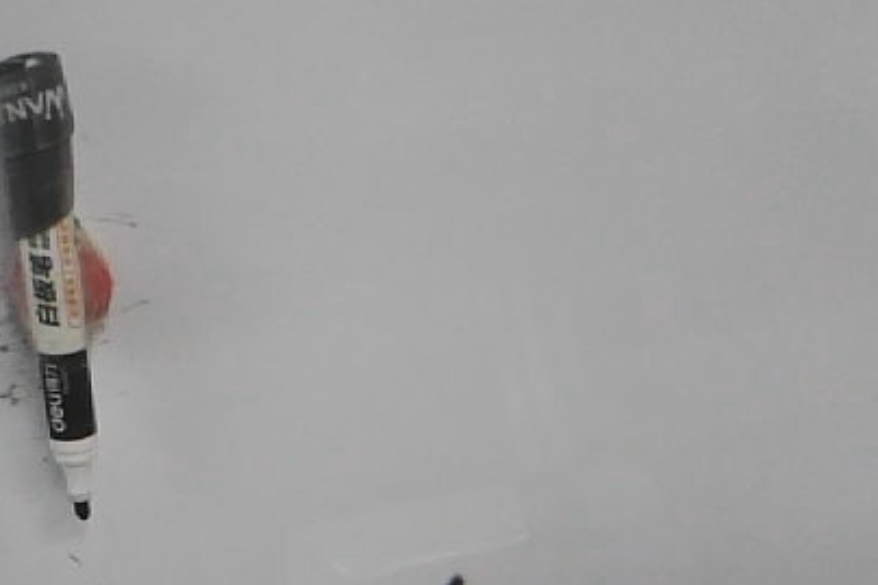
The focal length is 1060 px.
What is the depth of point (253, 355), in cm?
34.8
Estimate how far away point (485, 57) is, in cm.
32.3
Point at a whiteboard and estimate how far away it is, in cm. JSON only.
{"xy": [585, 292], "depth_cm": 36.3}
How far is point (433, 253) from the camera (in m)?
0.346
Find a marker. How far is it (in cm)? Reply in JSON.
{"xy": [27, 85], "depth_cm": 27.6}
